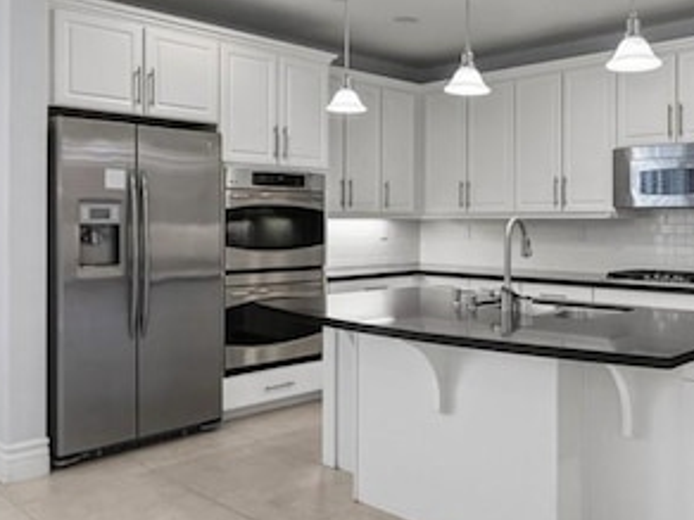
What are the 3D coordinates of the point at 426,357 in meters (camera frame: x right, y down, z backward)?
(0.32, 0.38, -2.90)

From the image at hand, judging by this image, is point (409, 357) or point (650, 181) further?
point (650, 181)

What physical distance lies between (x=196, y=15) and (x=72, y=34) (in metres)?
1.34

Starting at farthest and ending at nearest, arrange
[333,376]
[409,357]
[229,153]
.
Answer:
[229,153] → [333,376] → [409,357]

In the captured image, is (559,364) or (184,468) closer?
(559,364)

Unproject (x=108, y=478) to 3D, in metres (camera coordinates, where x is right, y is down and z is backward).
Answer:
(-1.13, 1.07, -4.05)

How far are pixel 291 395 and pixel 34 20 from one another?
2674mm

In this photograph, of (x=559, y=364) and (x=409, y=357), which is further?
(x=409, y=357)

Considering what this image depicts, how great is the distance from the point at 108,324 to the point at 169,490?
0.98m

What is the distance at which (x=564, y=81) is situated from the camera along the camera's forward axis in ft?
16.5

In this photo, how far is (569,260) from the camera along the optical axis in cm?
551

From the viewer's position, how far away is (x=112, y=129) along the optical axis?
4.22 meters

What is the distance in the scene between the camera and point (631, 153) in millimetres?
4614

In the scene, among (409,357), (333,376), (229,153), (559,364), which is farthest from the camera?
(229,153)

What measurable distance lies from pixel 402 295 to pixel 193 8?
107 inches

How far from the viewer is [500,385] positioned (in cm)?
270

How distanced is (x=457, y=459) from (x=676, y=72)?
9.63 feet

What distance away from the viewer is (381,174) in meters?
5.90

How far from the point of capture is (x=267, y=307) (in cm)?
497

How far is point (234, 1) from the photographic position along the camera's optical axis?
4.91m

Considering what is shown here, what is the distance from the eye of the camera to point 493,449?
2.75m

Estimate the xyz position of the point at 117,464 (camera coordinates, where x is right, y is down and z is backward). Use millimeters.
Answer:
(-1147, 1056, -4274)

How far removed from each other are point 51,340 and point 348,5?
8.37 feet
